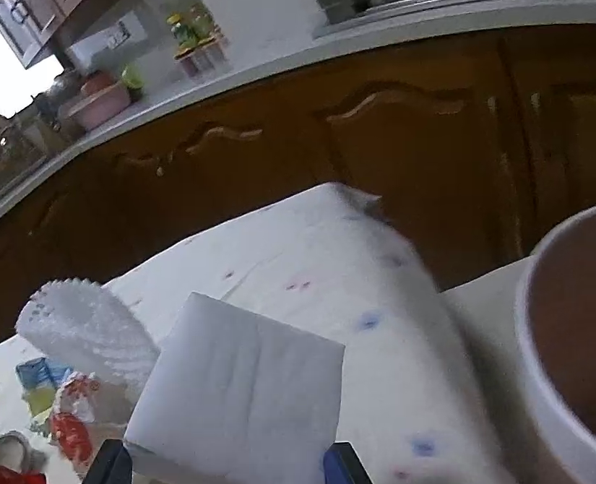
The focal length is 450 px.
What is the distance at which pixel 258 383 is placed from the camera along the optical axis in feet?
0.39

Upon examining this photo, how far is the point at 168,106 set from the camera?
105.3 centimetres

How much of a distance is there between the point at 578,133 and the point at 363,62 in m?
0.36

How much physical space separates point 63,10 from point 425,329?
5.704ft

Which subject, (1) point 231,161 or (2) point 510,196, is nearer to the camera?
(2) point 510,196

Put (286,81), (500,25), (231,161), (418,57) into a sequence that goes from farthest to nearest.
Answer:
(231,161) > (286,81) > (418,57) > (500,25)

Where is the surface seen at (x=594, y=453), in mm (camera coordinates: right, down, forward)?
(123, 73, 133)

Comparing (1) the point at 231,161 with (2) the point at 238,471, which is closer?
(2) the point at 238,471

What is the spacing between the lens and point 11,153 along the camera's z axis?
5.038 ft

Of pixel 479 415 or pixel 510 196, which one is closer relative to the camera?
pixel 479 415

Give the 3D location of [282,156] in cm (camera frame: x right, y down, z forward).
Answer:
(-2.9, -18.7, 95.9)

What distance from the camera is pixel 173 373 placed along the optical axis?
11.4 centimetres

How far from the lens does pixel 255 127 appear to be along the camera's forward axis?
3.120 feet

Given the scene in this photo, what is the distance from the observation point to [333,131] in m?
0.84

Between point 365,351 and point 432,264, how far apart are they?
2.264 feet

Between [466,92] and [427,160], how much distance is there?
0.16m

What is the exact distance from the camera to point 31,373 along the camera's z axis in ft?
0.91

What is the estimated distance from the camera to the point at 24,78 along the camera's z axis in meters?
1.84

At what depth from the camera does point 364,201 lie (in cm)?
51.8

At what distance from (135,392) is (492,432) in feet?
0.65

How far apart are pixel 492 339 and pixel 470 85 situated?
38.4 centimetres

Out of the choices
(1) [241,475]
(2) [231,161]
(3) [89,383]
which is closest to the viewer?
(1) [241,475]

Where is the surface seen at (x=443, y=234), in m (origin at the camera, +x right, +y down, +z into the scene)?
(0.284, -0.024, 0.843)
